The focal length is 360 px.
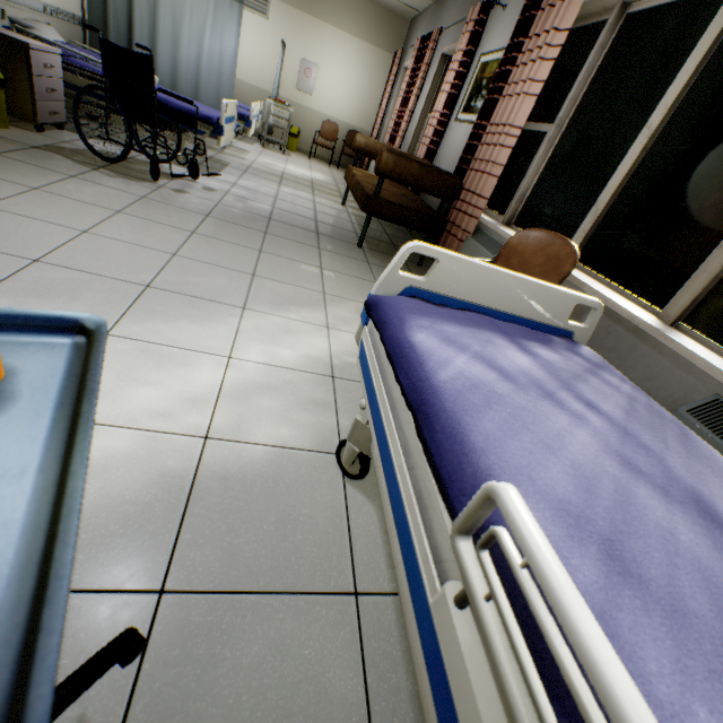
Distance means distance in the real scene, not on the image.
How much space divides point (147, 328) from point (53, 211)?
1.39 m

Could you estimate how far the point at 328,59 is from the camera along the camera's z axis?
27.4 ft

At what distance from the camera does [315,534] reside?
112 cm

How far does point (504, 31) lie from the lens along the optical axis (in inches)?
156

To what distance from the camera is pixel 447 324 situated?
1.21 m

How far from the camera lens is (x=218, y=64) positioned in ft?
16.3

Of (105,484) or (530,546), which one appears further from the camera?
(105,484)

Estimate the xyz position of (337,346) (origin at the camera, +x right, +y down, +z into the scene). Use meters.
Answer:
(-0.14, -0.09, 2.09)

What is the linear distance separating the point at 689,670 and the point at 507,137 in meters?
3.77

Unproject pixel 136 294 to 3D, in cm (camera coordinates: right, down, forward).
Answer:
(-115, -34, 185)

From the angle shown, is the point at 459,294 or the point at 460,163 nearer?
the point at 459,294

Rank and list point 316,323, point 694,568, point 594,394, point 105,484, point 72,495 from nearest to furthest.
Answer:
point 72,495, point 694,568, point 105,484, point 594,394, point 316,323

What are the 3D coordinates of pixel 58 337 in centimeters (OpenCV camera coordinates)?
(-36, -3, 42)

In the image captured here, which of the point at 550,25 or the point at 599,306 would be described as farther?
the point at 550,25

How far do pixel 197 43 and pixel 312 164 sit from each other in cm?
362

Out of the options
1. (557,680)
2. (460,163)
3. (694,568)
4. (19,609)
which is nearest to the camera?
(19,609)

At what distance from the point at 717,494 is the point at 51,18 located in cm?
694

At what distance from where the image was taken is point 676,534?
0.67m

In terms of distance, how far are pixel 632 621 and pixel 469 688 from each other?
0.23m

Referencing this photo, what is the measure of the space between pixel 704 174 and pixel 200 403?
9.09ft

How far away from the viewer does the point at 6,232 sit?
6.29ft

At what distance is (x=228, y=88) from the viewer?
511cm

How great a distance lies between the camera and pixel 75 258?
1.93 meters
